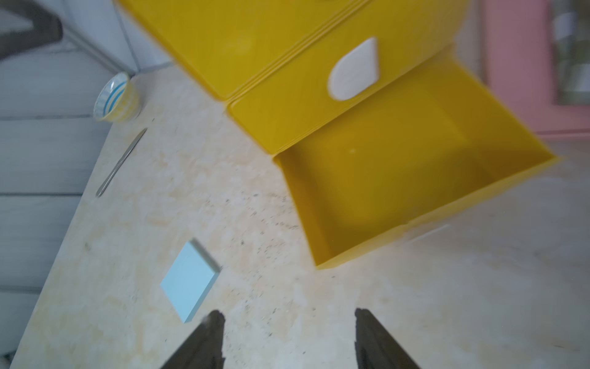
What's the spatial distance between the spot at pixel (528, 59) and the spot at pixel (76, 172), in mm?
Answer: 888
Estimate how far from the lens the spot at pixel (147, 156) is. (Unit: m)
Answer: 0.449
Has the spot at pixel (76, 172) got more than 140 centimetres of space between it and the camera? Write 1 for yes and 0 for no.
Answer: 0
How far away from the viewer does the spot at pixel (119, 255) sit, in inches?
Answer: 15.4
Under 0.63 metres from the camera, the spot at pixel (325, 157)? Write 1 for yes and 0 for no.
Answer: 1
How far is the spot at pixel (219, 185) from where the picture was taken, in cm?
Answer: 33.7
